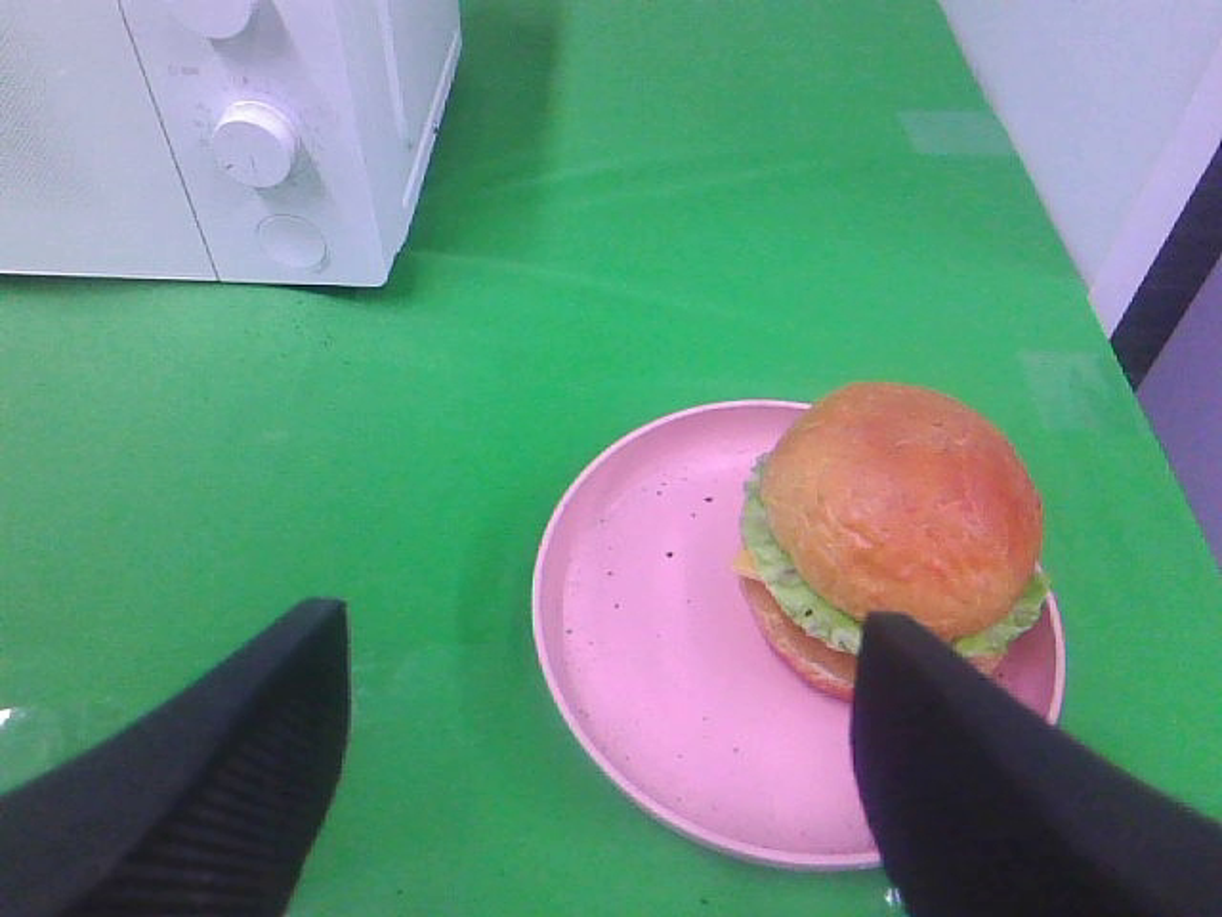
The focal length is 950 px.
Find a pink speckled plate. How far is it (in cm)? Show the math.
Position in the image: (650, 650)
Edge pixels: (653, 423), (723, 851)
Size in pixels = sqrt((723 - 653)^2 + (851 - 423)^2) = 434 px
Physical size: about 18.8 cm
Depth = focal length * physical size / size in pixels = 950 * 18.8 / 434 = 41.2 cm
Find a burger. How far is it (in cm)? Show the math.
Position in the image: (894, 518)
Edge pixels: (736, 563), (1042, 506)
Size in pixels = sqrt((1042 - 736)^2 + (563 - 506)^2) = 311 px
Physical size: about 11.5 cm
Depth = focal length * physical size / size in pixels = 950 * 11.5 / 311 = 35.1 cm
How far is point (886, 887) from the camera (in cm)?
34.5
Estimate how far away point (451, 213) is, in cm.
59.2
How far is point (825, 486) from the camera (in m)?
0.34
